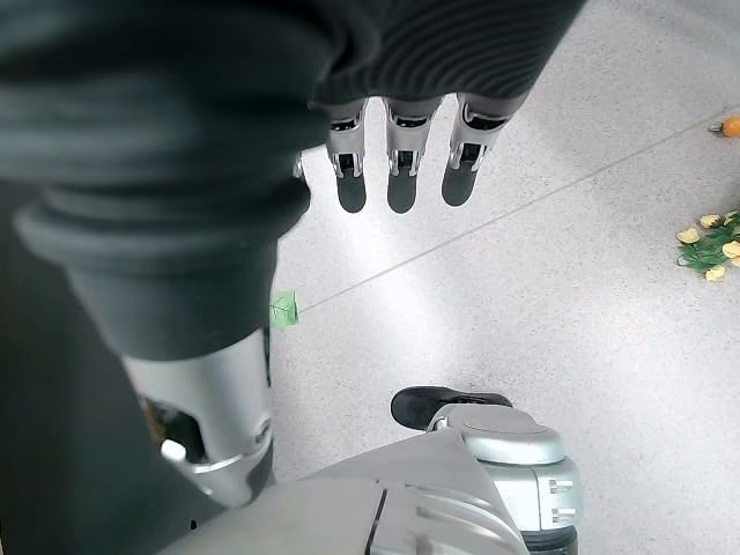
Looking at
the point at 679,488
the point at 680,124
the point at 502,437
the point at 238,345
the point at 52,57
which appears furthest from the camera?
the point at 680,124

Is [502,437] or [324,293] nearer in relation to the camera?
[502,437]

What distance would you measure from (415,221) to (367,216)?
93mm

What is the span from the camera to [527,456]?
0.814 ft

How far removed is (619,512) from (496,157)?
0.581m

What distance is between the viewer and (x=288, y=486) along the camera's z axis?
171mm

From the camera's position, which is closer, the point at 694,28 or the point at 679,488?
the point at 679,488

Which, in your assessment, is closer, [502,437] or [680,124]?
[502,437]

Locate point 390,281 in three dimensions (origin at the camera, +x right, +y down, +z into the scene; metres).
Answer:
(0.069, -0.025, 0.661)

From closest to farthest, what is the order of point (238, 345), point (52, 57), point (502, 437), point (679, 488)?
point (52, 57), point (238, 345), point (502, 437), point (679, 488)

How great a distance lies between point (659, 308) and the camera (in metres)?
0.543

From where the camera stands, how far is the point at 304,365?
69.1 centimetres

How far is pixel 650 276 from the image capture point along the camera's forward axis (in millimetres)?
551

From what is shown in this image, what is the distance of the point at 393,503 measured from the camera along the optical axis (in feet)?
0.506

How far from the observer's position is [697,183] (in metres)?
0.547

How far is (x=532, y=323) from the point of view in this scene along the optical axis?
588mm

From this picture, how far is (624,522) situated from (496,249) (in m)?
0.443

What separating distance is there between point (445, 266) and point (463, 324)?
0.342ft

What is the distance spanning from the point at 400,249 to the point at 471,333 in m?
0.192

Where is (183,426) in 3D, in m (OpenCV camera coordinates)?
(-0.036, 0.027, 0.077)

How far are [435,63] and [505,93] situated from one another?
0.029 meters

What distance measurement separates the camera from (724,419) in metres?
0.507

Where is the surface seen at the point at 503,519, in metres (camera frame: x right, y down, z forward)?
(0.065, 0.097, 0.158)
